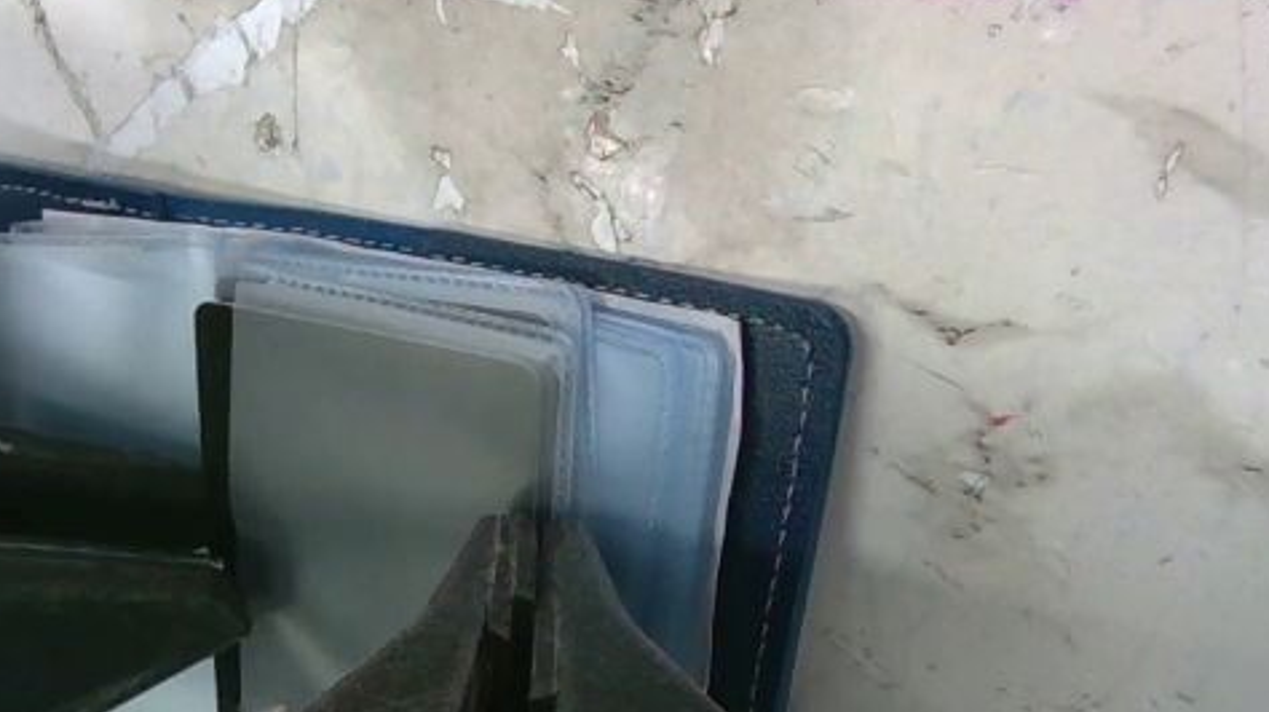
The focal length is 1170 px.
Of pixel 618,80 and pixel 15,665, pixel 618,80 is lower.
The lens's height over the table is 12.6 centimetres.
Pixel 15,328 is 1.7 centimetres above the table.
